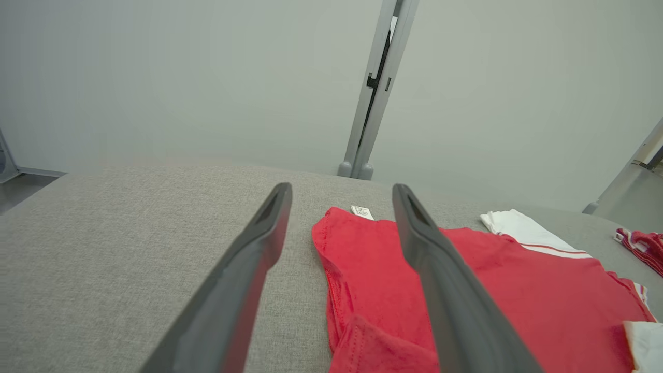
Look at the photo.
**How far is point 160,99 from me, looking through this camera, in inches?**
25.2

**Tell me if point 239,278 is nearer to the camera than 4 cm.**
no

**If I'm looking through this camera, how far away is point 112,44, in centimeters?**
56.6

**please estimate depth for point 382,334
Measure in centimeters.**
16.5

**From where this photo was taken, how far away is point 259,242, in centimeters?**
7.5

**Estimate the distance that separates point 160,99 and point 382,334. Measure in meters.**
0.738

